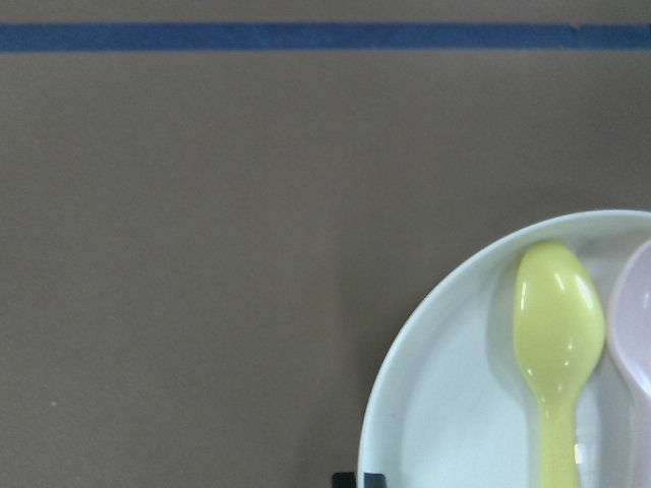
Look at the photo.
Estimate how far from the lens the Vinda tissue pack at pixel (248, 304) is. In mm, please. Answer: I can't find the Vinda tissue pack in this picture.
